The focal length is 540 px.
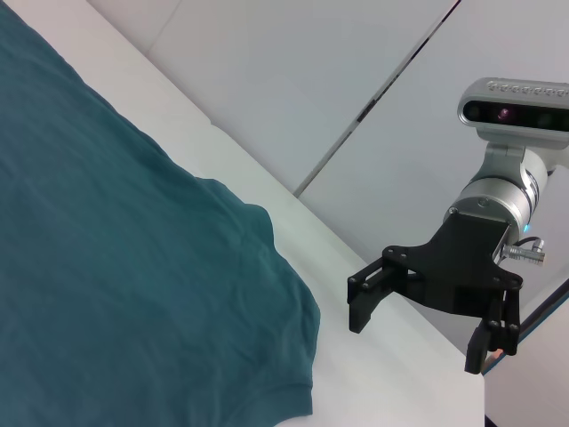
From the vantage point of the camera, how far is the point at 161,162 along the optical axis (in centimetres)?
59.6

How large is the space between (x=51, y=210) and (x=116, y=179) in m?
0.113

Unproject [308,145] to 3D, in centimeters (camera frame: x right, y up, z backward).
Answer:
(4.9, 11.8, -89.3)

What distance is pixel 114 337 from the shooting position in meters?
0.335

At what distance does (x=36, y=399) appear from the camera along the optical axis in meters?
0.263

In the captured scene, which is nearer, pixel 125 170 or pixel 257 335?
pixel 257 335

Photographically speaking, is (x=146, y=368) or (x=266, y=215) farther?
(x=266, y=215)

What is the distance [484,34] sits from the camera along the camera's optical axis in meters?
0.782

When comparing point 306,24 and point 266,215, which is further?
point 306,24

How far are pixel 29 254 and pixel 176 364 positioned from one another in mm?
116

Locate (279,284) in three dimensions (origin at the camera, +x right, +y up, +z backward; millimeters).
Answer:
(1, -67, -537)

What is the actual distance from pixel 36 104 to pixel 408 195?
0.549 m

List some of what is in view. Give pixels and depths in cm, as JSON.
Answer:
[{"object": "shirt", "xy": [133, 267], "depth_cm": 41.1}]

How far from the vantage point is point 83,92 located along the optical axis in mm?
621

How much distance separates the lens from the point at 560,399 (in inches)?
36.13

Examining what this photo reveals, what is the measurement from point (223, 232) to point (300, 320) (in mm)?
117

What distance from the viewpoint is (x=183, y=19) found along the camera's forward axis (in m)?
0.939

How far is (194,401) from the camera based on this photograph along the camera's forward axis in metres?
0.334
